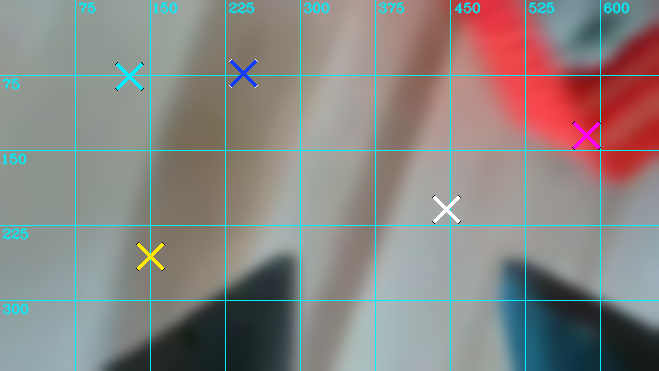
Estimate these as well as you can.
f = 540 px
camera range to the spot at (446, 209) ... 21.2 centimeters.
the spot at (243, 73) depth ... 19.1 centimeters.
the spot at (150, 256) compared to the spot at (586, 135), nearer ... The spot at (586, 135).
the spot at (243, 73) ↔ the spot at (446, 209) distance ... 9.2 centimeters.
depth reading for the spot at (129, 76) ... 18.3 centimeters.
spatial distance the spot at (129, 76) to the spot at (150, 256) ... 6.1 centimeters.
